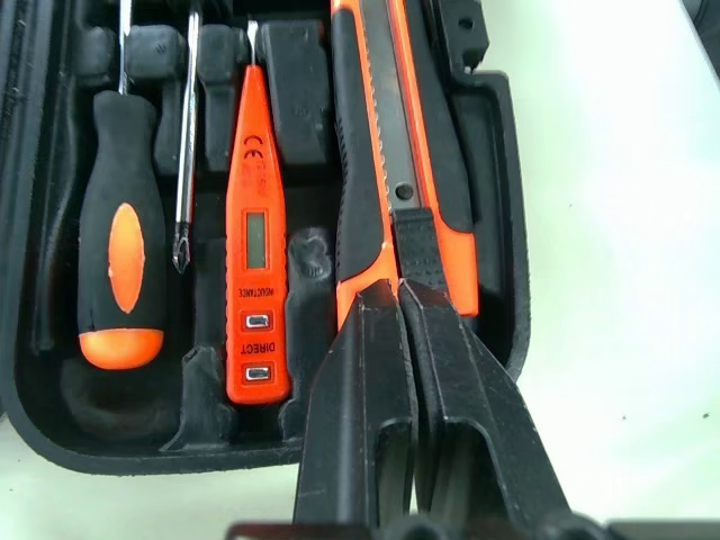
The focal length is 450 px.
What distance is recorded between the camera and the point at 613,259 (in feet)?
0.503

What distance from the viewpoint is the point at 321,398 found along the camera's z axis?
0.211ft

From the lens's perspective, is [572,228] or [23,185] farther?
[572,228]

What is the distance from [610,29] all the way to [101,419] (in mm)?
228

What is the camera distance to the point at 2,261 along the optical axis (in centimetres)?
11.9

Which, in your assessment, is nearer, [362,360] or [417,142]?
[362,360]

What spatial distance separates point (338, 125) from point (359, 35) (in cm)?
3.0

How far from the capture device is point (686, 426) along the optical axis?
14.1 cm

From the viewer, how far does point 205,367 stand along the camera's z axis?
0.122m

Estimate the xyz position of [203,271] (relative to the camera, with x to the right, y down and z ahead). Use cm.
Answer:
(-4.7, -0.1, 13.2)

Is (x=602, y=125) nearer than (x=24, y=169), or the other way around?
(x=24, y=169)

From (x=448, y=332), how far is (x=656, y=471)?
0.379ft

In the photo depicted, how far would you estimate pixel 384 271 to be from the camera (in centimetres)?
11.5

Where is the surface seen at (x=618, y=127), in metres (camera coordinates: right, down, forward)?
(0.098, -0.055, 0.166)

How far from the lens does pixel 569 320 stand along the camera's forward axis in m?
0.148

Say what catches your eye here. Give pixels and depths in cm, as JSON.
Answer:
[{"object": "black-and-orange screwdriver", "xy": [120, 242], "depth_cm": 12.2}, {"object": "slim tester pen", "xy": [254, 237], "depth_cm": 12.8}]

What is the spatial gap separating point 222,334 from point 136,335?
0.022 m

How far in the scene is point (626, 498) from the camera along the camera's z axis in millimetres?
136
